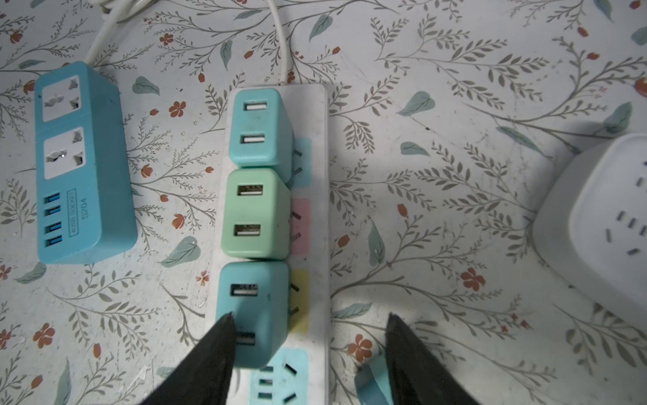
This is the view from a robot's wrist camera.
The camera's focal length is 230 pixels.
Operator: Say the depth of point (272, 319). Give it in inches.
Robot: Point (272, 319) sits about 3.9 in away.
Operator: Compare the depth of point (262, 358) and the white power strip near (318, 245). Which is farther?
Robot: The white power strip near (318, 245).
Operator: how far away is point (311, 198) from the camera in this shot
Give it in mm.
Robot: Its depth is about 153 mm.
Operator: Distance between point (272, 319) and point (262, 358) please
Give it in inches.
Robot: It's about 0.5 in.
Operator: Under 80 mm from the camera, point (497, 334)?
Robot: no
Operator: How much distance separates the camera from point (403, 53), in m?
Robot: The depth is 0.208 m.
